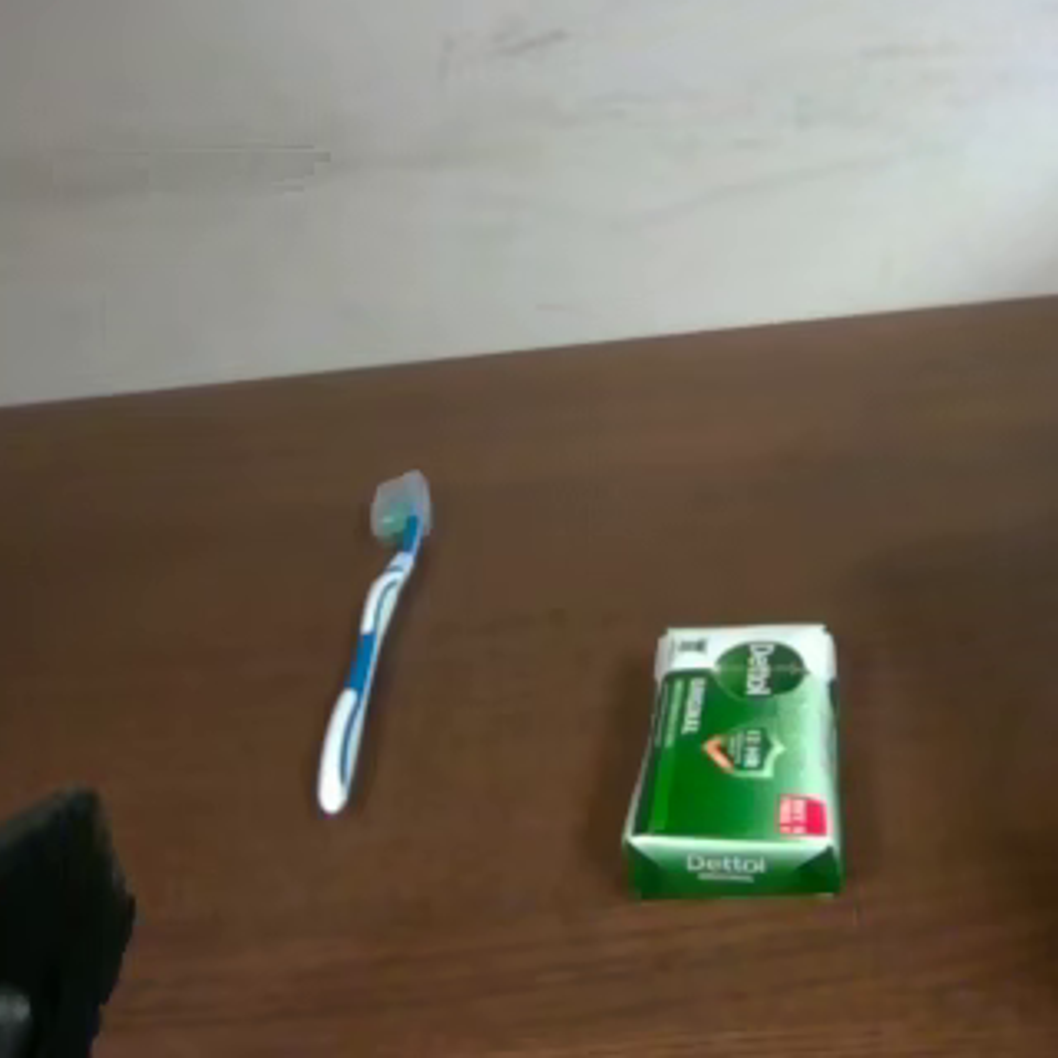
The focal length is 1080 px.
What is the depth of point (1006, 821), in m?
0.30
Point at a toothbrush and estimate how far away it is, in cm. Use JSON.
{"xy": [401, 507], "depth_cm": 46.7}
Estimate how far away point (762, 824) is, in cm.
27.7
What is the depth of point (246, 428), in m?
0.58
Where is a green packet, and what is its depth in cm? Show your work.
Pixel: (732, 814)
Endpoints: (643, 764), (835, 758)
Span in pixels = sqrt((835 - 643)^2 + (764 - 758)^2) = 192 px
Physical span ≈ 5.3 cm
Distance from the camera = focal length * physical span / span in pixels = 1080 * 5.3 / 192 = 29.8 cm
